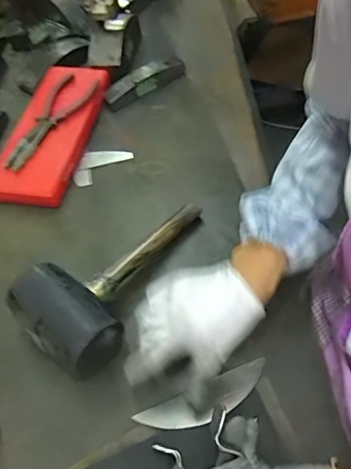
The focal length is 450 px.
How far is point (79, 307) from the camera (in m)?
0.46
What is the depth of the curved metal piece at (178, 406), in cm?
44.3
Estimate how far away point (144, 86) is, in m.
0.69
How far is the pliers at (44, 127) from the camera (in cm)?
63.6
